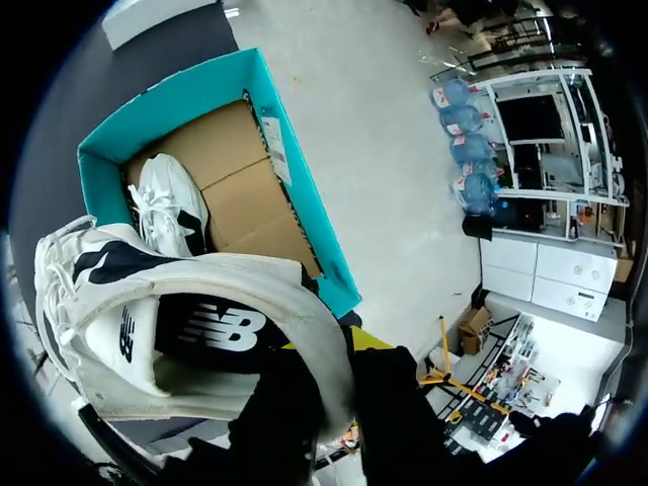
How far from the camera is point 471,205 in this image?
5.774ft

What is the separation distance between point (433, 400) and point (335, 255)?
2779mm

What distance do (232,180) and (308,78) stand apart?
119.4 cm

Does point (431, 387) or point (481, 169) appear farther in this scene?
point (431, 387)

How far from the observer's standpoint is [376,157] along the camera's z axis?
135.4cm

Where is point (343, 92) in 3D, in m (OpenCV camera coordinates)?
(0.031, -1.057, 1.155)

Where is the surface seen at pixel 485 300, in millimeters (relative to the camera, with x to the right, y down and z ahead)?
(2006, 700, 2362)

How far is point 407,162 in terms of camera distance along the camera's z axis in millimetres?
1494

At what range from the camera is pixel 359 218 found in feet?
4.488

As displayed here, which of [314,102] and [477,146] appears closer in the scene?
[314,102]

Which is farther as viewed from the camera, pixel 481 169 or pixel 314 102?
pixel 481 169

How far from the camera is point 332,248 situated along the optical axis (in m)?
0.289

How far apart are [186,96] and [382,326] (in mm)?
1767

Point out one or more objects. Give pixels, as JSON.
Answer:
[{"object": "shoe", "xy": [204, 324]}]

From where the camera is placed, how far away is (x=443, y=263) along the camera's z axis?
190.2cm

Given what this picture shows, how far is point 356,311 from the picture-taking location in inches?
58.10

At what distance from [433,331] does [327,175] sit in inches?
75.18

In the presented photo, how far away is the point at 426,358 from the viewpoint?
209.7cm
